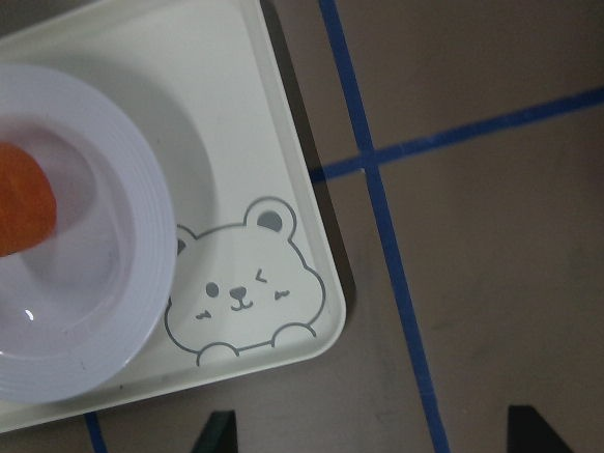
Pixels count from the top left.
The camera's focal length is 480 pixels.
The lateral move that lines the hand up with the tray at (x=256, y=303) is 6 cm to the left.
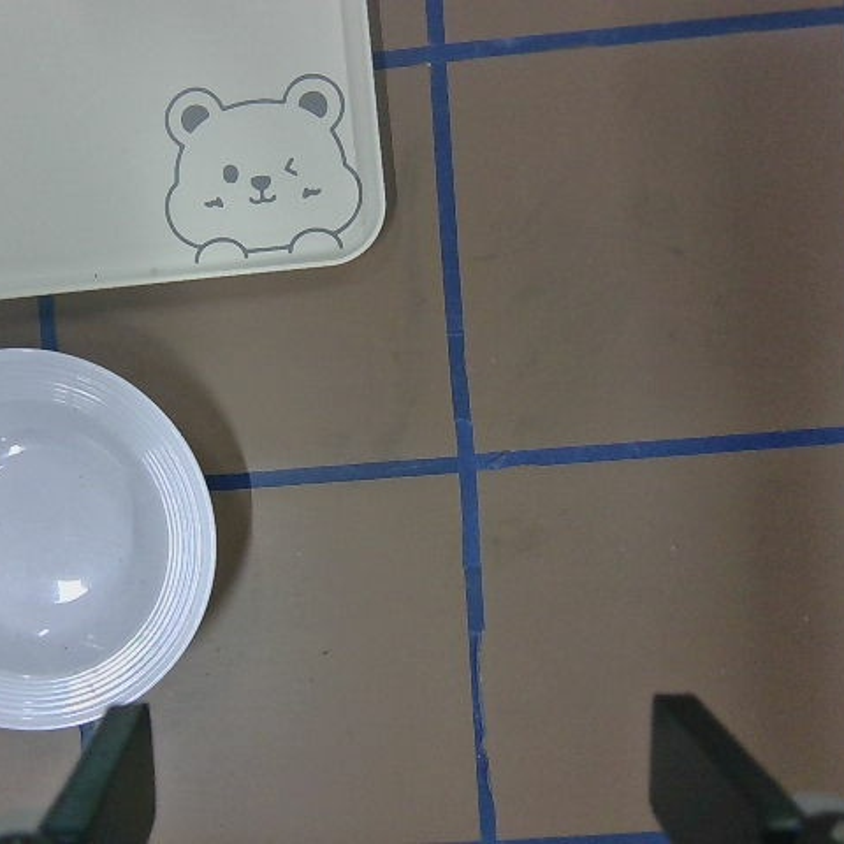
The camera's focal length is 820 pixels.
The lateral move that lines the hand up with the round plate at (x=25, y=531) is 20 cm to the left.
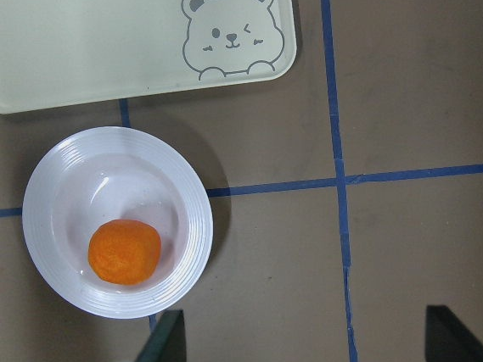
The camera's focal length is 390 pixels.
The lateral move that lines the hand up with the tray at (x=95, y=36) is 22 cm to the left.
